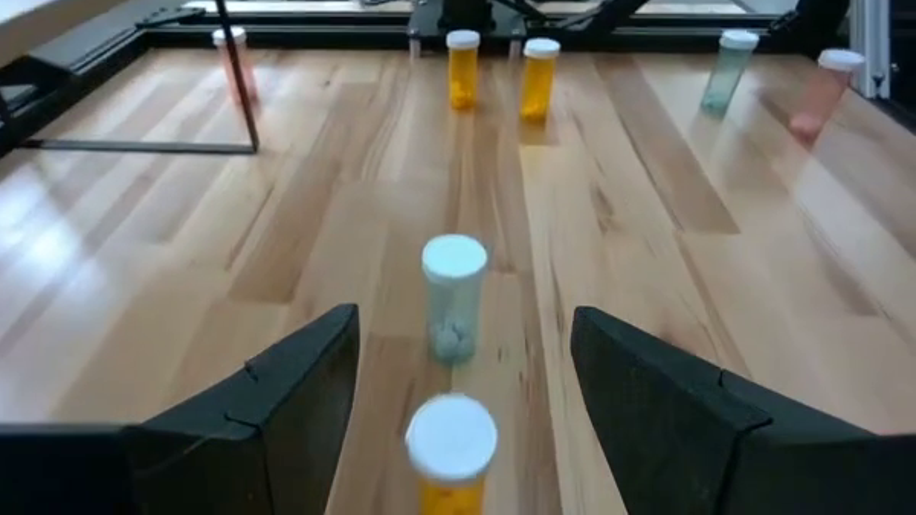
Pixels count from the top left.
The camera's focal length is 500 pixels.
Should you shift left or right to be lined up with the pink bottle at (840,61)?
I'd say right.
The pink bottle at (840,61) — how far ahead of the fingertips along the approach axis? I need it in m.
The pink bottle at (840,61) is 0.287 m ahead.
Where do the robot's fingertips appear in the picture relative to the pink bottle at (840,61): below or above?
The robot's fingertips appear below the pink bottle at (840,61) in the picture.
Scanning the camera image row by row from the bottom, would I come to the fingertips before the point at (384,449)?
No.
